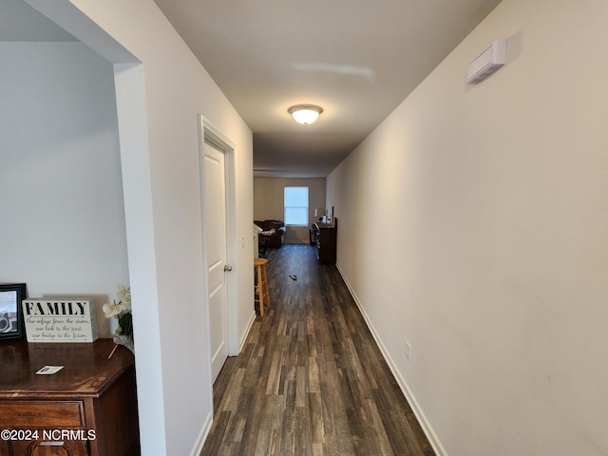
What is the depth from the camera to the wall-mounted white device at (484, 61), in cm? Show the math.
Opposite edges: (466, 81), (507, 46)
True size across the line of sight ≈ 23.1 cm
Apparent size = √((507 - 466)² + (81 - 46)²) = 54 px
Focal length ≈ 270 px
Depth = focal length × true size / apparent size = 270 × 23.1 / 54 = 115.5 cm
